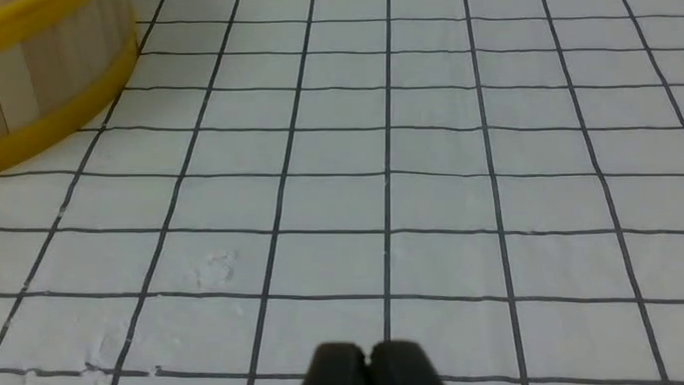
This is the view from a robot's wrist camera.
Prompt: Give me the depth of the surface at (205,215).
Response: Estimated at 38.4 cm.

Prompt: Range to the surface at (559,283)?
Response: 34.3 cm or so.

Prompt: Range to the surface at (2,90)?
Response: Around 40.2 cm.

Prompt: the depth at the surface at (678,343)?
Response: The camera is 31.5 cm from the surface at (678,343).

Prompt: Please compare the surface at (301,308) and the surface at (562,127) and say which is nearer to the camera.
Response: It looks like the surface at (301,308) is nearer.

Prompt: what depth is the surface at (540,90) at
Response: About 45.6 cm.

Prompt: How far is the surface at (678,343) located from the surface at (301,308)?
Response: Estimated: 13.3 cm.

